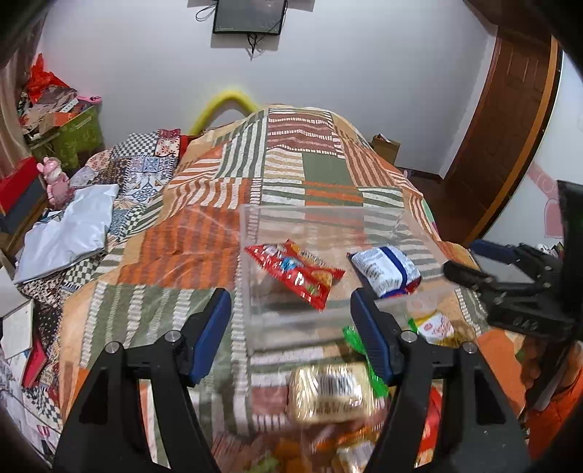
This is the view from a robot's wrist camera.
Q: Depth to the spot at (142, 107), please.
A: 108.2cm
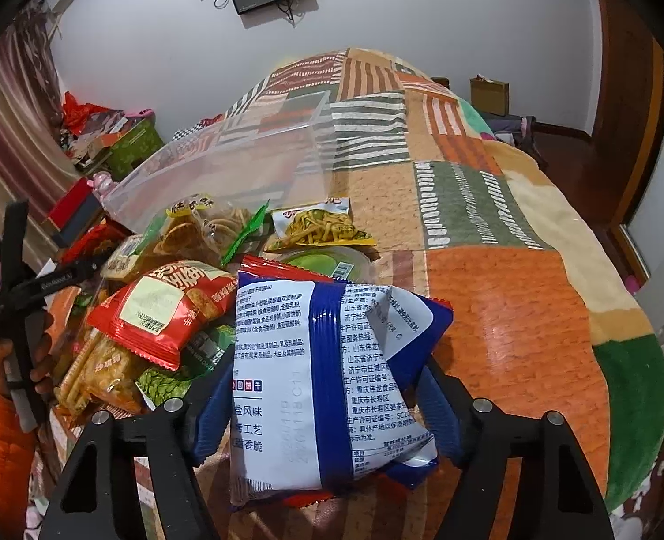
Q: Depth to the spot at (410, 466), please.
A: 7.7cm
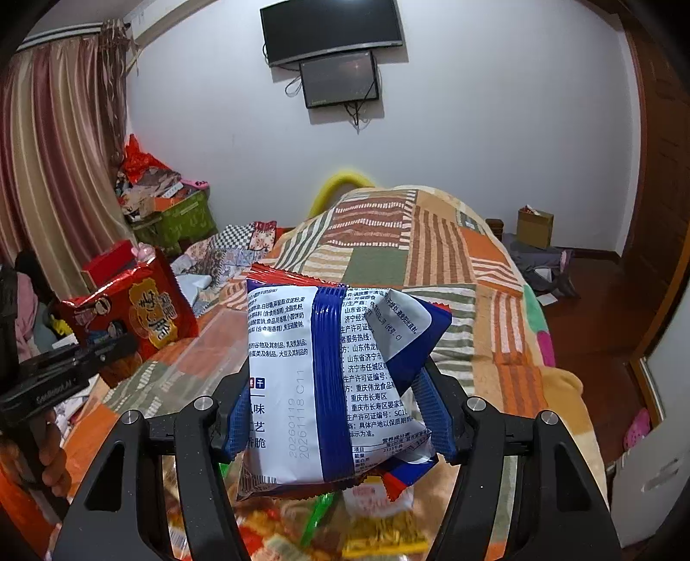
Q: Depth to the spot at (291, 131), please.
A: 136.1cm
